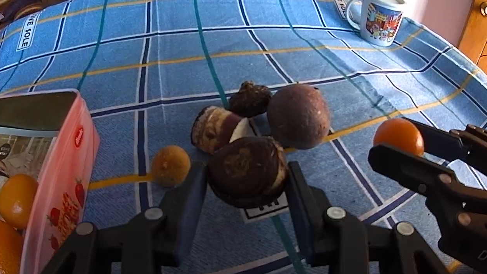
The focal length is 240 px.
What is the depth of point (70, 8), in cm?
29.9
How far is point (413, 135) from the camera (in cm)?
11.5
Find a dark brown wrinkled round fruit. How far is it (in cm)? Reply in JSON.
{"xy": [298, 113], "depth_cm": 15.7}
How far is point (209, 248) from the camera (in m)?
0.116
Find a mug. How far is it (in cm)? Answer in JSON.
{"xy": [378, 23], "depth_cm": 37.2}
